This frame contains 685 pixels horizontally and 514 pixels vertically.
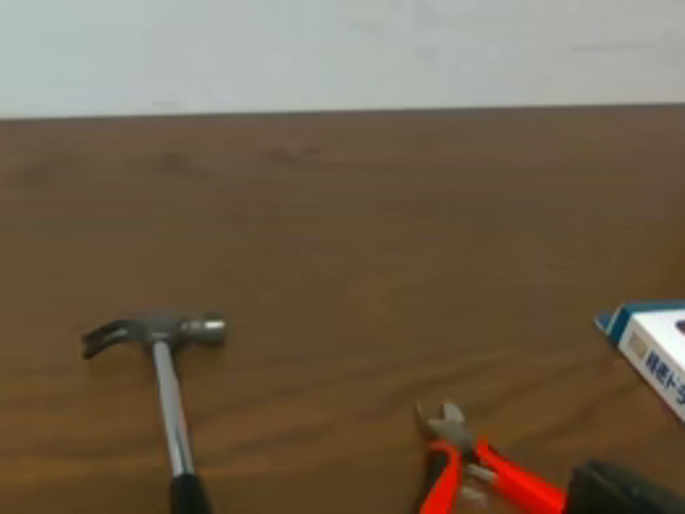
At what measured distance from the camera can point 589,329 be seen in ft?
1.49

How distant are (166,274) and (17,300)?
79mm

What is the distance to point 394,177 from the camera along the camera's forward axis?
57.2 cm

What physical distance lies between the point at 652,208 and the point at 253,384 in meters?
0.32

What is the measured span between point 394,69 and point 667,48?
0.22 metres

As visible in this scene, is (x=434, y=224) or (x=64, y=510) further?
(x=434, y=224)

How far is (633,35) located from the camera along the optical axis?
700mm

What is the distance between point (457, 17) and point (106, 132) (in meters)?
0.27

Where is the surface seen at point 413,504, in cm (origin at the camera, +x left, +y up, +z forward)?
(-2.4, -9.2, 33.5)

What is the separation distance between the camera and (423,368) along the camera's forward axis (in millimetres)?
406

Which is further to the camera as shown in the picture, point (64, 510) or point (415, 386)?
point (415, 386)

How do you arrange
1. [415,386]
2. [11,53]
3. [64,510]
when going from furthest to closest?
[11,53]
[415,386]
[64,510]

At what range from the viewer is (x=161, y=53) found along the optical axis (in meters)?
0.57

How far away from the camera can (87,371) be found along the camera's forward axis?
0.37 m

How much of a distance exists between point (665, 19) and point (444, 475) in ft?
1.61

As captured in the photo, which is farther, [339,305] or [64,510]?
[339,305]

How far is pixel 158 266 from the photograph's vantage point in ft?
1.46

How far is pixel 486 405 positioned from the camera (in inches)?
15.41

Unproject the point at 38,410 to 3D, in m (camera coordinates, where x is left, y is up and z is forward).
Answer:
(0.126, -0.065, 0.340)

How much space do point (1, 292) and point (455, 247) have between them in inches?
9.92

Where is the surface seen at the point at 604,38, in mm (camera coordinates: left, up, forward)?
(-191, 166, 693)

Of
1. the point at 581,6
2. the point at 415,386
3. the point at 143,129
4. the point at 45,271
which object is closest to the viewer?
the point at 415,386

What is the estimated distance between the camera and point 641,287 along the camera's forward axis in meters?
0.50
